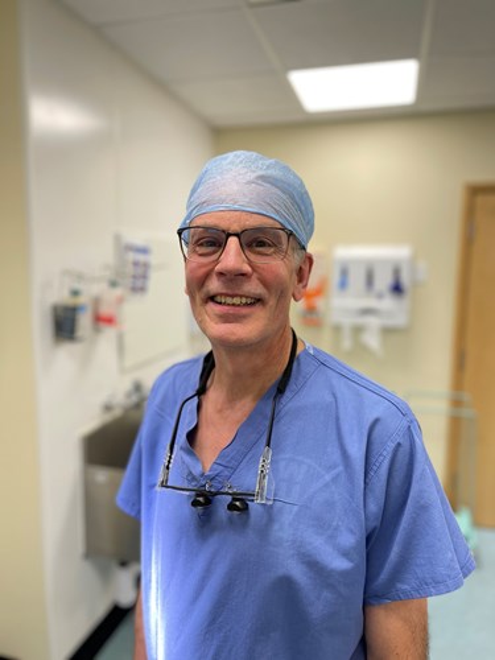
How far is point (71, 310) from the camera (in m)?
1.761
